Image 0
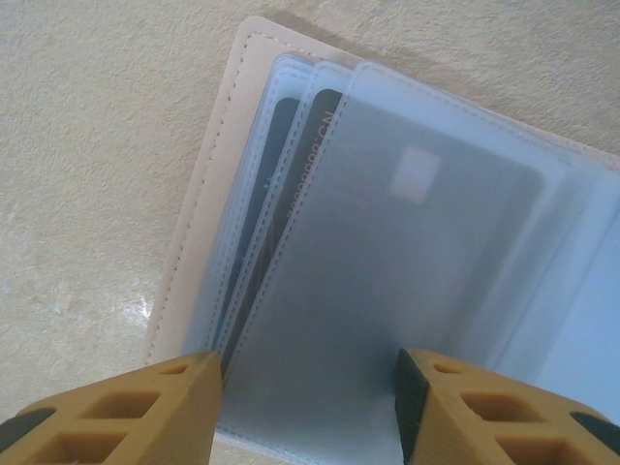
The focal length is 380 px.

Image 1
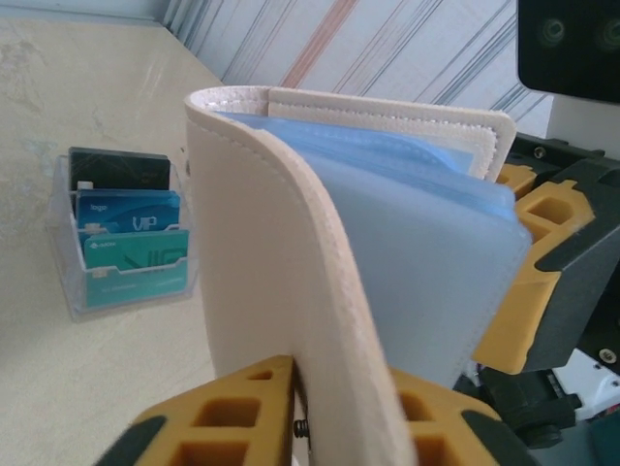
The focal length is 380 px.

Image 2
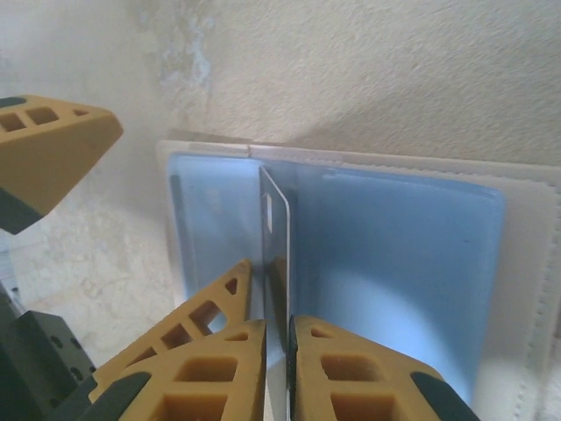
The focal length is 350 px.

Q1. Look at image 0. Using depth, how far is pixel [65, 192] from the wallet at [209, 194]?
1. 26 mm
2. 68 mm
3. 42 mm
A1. 3

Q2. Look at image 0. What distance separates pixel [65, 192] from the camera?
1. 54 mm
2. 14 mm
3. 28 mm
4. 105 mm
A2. 4

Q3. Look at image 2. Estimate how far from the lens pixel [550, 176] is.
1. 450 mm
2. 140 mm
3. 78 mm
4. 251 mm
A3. 3

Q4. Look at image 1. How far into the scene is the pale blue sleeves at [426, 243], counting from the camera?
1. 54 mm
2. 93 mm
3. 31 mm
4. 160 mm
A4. 2

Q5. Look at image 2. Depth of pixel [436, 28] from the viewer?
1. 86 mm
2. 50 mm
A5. 1

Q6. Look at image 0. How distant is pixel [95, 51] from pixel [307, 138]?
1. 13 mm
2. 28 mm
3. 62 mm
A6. 3

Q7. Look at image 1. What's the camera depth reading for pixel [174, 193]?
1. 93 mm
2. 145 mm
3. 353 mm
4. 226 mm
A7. 3

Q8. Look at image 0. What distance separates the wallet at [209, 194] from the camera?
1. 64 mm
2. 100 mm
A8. 2

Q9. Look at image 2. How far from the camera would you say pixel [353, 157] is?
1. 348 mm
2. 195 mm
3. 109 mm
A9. 3

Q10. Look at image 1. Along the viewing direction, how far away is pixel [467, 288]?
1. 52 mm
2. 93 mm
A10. 2

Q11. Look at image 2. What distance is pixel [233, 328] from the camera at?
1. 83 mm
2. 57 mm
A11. 1

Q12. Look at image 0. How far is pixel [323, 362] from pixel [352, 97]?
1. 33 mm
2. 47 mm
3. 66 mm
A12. 3

